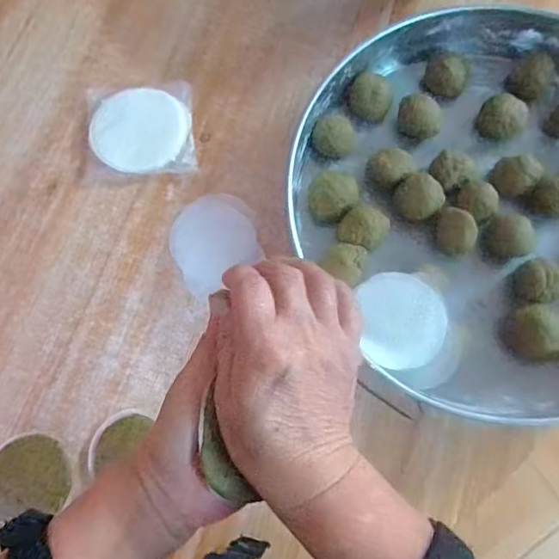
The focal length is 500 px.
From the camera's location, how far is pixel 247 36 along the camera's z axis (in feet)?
2.028

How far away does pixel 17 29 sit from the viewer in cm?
62.3

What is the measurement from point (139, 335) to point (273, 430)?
31.8 centimetres

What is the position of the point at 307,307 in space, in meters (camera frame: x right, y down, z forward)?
(0.015, 0.015, 0.266)

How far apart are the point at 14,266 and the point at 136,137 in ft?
0.648

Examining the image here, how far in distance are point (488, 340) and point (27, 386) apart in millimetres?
482

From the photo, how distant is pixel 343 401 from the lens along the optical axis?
0.265m

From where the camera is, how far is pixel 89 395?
507 mm

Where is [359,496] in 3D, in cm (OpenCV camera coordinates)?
(3.9, 10.6, 24.4)

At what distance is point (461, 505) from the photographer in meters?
0.482

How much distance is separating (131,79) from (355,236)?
1.093ft

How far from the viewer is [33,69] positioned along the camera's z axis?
60.5 cm

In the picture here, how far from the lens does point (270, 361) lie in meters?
0.239

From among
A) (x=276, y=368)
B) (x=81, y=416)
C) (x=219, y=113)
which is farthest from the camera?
(x=219, y=113)

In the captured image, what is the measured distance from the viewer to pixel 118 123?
1.888 feet

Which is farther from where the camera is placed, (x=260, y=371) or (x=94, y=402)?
(x=94, y=402)

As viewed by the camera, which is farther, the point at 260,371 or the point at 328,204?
the point at 328,204

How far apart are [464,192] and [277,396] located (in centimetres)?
38.2

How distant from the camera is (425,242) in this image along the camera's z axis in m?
0.535

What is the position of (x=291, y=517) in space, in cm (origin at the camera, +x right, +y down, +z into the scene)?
(0.6, 11.6, 24.2)

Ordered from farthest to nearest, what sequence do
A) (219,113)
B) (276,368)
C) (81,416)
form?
(219,113) → (81,416) → (276,368)

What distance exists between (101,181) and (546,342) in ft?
1.642

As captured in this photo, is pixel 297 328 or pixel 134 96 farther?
pixel 134 96
